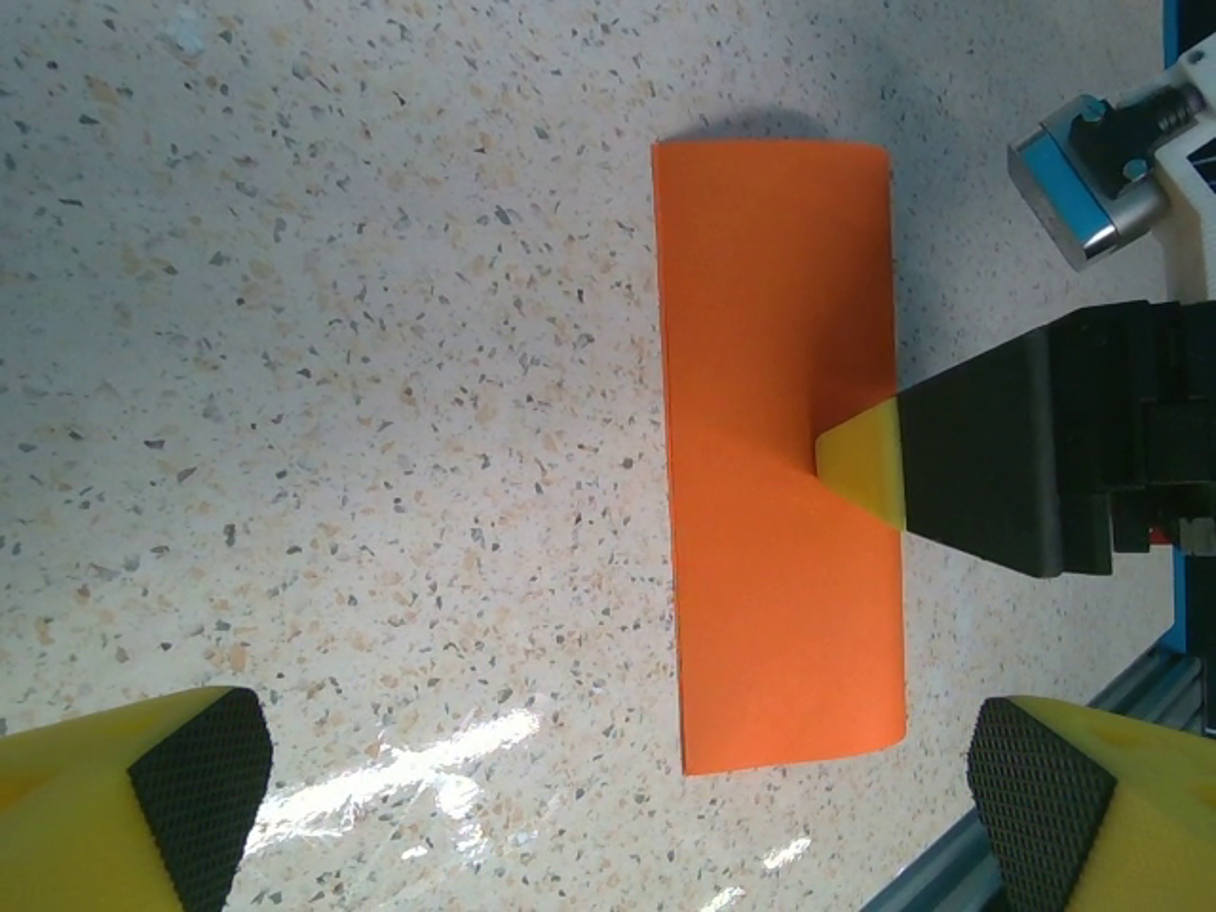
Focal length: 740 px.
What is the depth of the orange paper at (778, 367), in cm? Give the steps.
Physical size ≈ 19.5 cm
Opposite edges: (770, 141), (793, 760)
Size in the image = √((793 - 770)² + (760 - 141)²) = 619 px
Depth = focal length × physical size / size in the image = 740 × 19.5 / 619 = 23.3 cm
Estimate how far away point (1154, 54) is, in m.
0.520
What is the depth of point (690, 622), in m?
0.223
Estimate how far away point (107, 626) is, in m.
0.132
